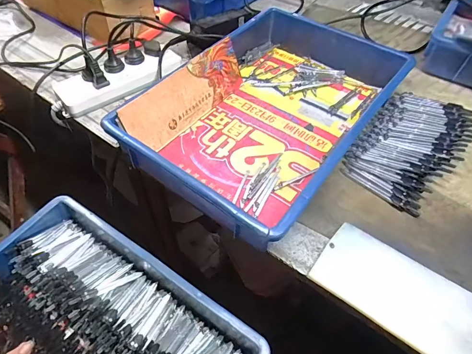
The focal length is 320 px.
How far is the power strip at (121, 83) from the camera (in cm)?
58.3
